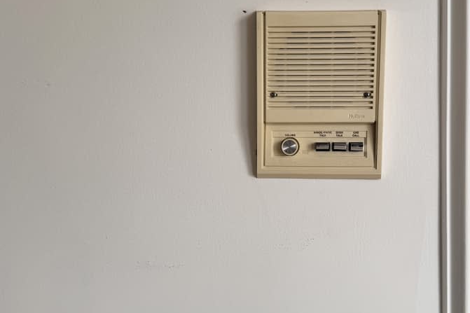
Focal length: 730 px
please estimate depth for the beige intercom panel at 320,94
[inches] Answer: 36.6 in
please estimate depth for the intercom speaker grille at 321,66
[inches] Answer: 36.6 in
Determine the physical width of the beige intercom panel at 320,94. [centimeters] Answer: 15.9 cm
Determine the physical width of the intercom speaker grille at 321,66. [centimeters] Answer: 13.9 cm
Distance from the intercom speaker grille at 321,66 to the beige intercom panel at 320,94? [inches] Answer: 1.4 in
